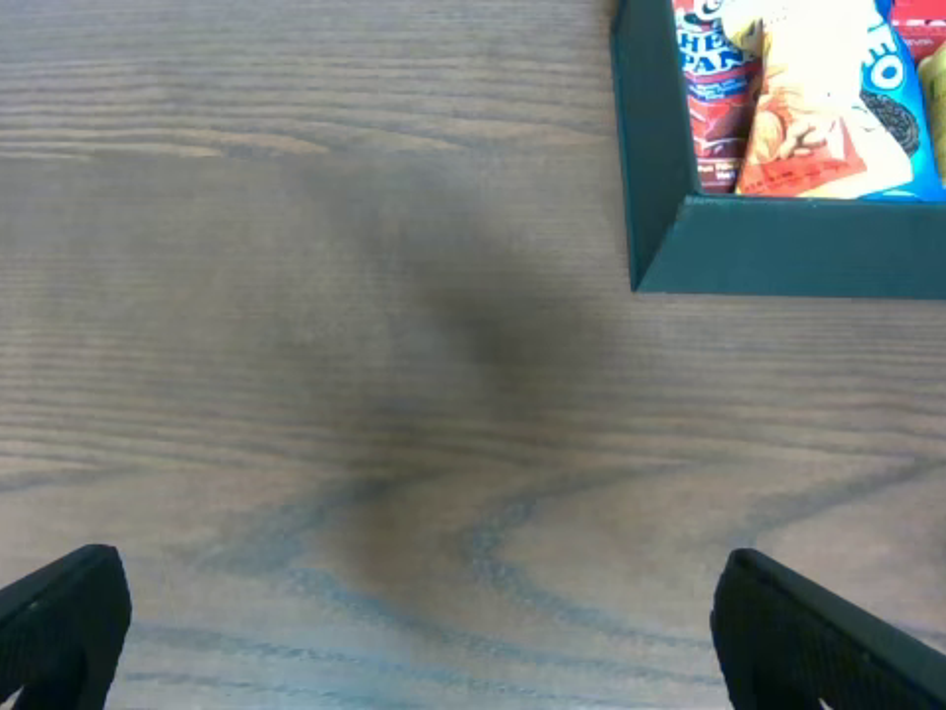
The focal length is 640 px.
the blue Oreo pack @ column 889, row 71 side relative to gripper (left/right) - right
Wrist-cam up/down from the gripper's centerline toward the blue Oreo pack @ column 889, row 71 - up
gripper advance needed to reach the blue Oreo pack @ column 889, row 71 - 23 cm
